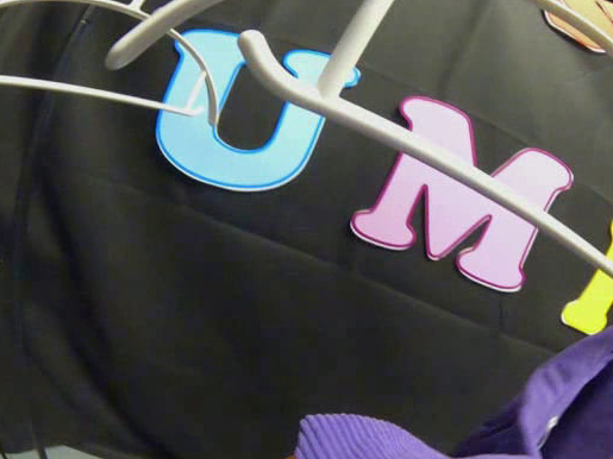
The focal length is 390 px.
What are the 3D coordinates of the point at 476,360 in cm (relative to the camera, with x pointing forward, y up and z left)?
(63.9, -28.0, -33.1)

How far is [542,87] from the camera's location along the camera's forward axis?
0.560 metres

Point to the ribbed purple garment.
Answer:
(508,438)

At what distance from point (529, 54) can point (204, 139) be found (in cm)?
61.9

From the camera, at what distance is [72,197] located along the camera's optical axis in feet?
2.133

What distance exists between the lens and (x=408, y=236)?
624 mm

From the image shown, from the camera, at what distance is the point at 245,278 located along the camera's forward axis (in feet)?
2.153

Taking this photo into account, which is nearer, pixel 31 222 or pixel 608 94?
pixel 608 94

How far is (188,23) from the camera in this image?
1.915 feet

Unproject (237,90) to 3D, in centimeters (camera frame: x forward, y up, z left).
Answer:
(60.8, 27.3, 11.7)

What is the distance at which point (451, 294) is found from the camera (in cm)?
63.0

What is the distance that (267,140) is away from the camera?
619mm

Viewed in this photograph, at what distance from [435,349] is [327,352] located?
0.203 m

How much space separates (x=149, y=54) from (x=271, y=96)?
0.263 meters

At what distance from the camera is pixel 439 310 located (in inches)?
25.00

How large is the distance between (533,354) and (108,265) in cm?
87.0
